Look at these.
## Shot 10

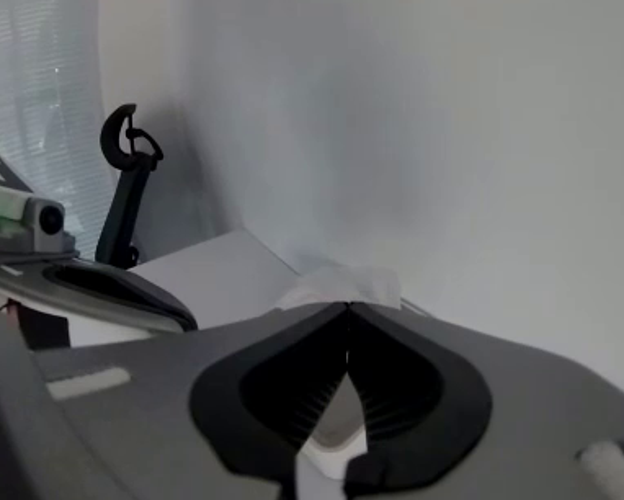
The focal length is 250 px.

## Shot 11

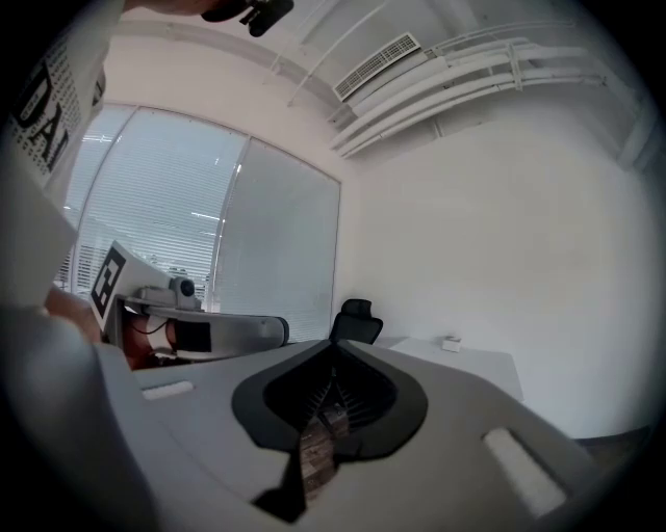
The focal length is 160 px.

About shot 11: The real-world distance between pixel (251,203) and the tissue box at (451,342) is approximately 190 centimetres.
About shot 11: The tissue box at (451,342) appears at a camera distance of 93 centimetres.
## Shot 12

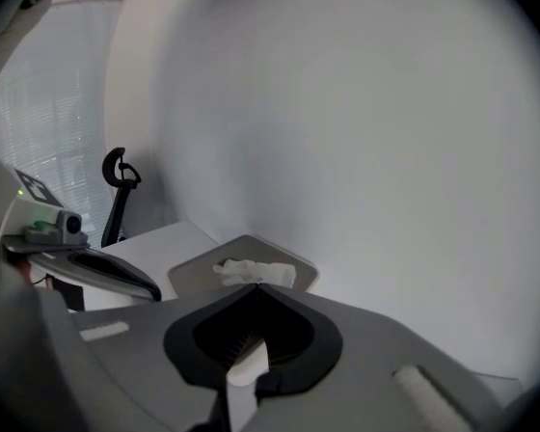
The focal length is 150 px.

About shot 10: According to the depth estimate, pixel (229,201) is 61 centimetres from the camera.
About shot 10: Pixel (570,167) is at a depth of 8 centimetres.
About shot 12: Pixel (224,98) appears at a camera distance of 19 centimetres.
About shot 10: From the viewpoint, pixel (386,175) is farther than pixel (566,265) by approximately 8 centimetres.
